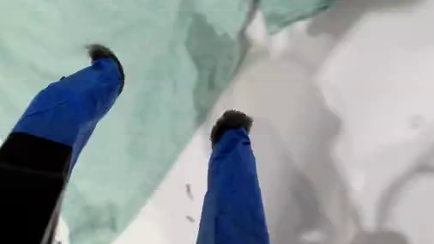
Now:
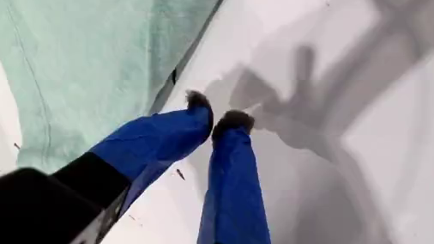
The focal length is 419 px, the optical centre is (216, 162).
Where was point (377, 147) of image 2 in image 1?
[302, 141]
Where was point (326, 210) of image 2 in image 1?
[291, 194]
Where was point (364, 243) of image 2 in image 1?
[322, 205]
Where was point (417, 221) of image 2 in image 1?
[344, 176]
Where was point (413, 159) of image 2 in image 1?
[324, 140]
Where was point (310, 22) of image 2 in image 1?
[233, 85]
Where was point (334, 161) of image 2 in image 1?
[282, 160]
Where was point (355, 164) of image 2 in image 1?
[294, 157]
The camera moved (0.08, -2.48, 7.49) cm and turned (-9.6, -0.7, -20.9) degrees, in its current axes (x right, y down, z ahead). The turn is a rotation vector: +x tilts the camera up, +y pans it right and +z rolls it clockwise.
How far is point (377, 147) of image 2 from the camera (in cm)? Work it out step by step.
Same point in image 1: (302, 141)
Lens distortion: small
Without the rotation = (302, 141) rotated by (9.6, 0.7, 20.9) degrees = (323, 105)
Shift in x = 323 − 377 = -54 px
Pixels from centre = 323 − 216 = 107 px
Depth = (focal length × move right − pixels from centre × move ahead) ÷ shift = (419 × 0.08 − 107 × 7.49) ÷ (-54) = (33.52 − 801.43) ÷ (-54) = -767.91 ÷ (-54) = 14.2 cm
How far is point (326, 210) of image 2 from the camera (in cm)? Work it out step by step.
Same point in image 1: (291, 194)
Lens distortion: small
Without the rotation = (291, 194) rotated by (9.6, 0.7, 20.9) degrees = (292, 151)
Shift in y = 151 − 210 = -59 px
Pixels from centre = 151 − 162 = -11 px
Depth = (focal length × move down − pixels from centre × move ahead) ÷ shift = (419 × (-2.48) − (-11) × 7.49) ÷ (-59) = (-1039.12 − (-82.39)) ÷ (-59) = -956.73 ÷ (-59) = 16.2 cm
